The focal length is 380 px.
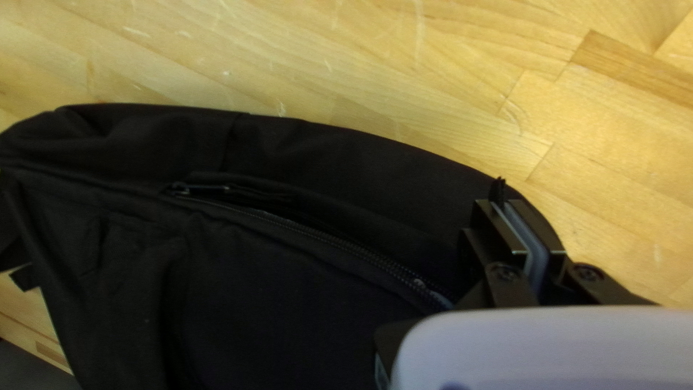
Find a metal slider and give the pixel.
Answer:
(181, 189)

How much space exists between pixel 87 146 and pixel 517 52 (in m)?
0.25

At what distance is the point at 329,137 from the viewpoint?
22.4 cm

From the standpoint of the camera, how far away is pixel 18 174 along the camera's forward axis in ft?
0.78

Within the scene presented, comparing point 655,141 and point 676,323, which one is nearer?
point 676,323

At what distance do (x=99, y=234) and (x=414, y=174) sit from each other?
18.9 cm

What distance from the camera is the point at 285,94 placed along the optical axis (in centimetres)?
24.5

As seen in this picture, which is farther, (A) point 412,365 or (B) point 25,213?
(B) point 25,213

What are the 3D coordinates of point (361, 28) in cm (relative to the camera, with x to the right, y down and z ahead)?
(1.0, -9.8, 21.4)

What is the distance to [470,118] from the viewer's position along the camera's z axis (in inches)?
8.73

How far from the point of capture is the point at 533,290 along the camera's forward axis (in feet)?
0.36

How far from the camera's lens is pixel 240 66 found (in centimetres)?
24.4

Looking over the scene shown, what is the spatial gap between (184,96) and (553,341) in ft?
0.87

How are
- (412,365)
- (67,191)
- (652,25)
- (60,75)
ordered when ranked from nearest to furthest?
(412,365) → (652,25) → (67,191) → (60,75)

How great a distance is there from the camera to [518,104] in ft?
0.69

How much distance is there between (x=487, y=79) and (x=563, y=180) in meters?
0.08

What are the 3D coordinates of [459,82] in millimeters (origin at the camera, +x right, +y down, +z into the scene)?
(65, -68, 214)

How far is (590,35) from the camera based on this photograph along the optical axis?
0.19 metres
